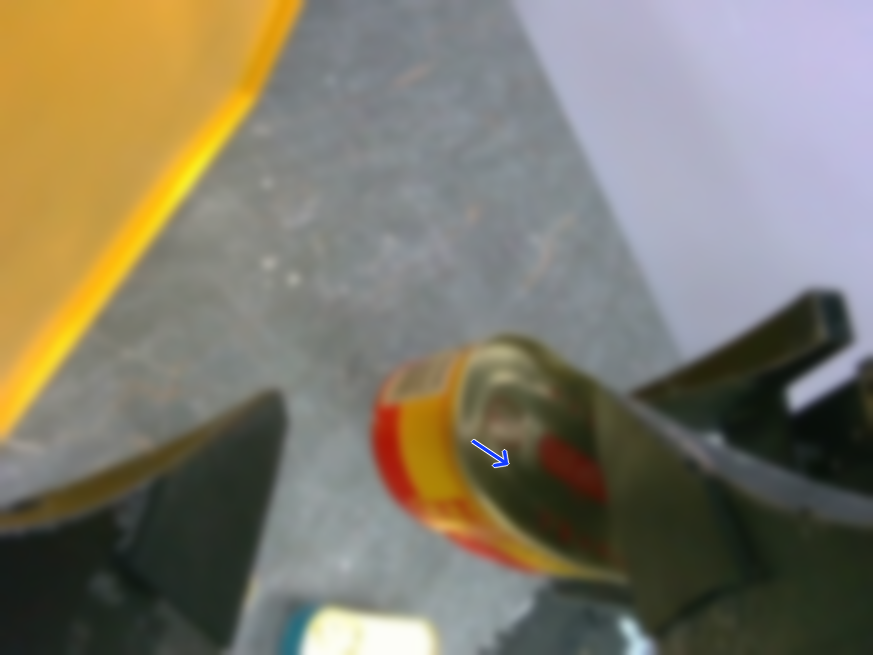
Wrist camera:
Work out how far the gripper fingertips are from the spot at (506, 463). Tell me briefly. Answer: The spot at (506, 463) is located 39 millimetres from the end effector's fingertips.
